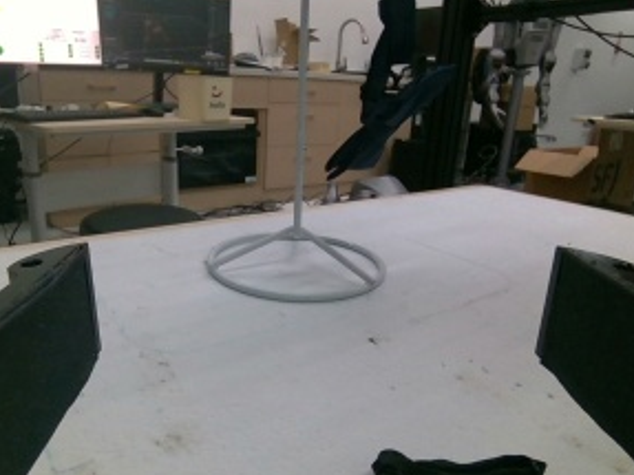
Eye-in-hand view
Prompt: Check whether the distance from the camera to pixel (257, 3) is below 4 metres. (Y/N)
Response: Y

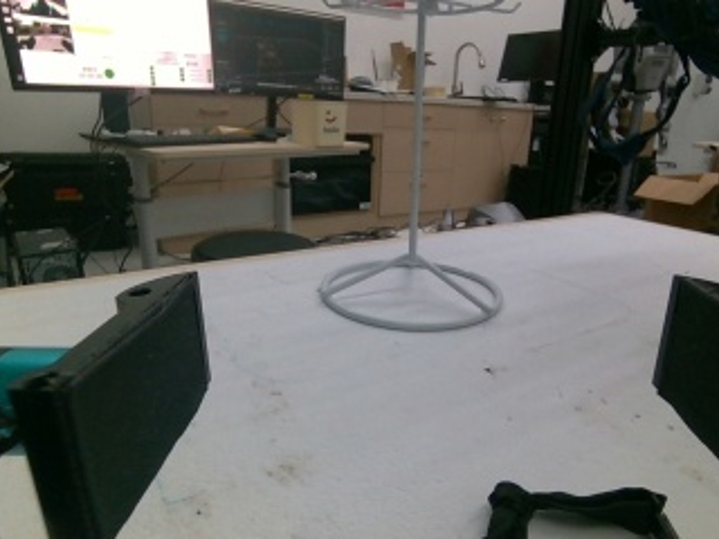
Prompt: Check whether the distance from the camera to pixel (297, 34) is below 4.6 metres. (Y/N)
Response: Y

